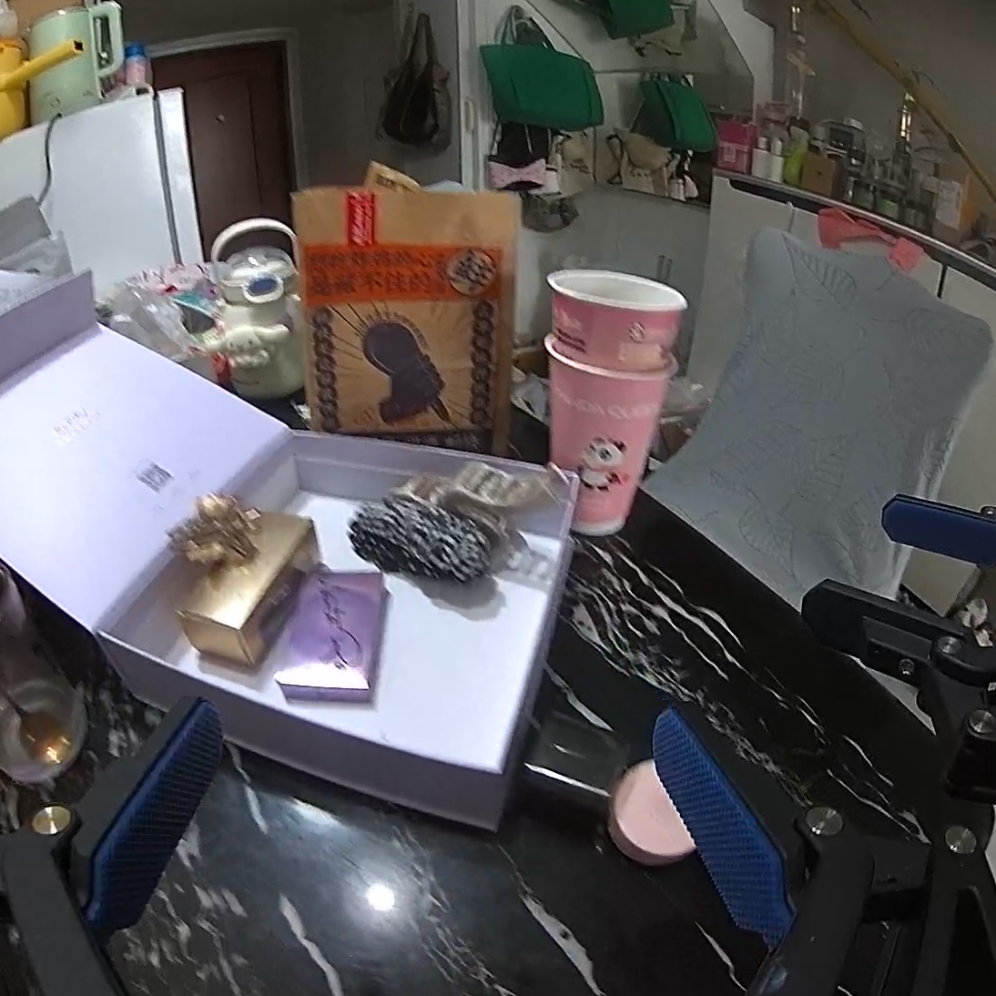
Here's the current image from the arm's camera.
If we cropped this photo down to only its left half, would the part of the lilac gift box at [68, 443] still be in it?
Yes
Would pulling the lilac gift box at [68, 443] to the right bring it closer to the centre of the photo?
Yes
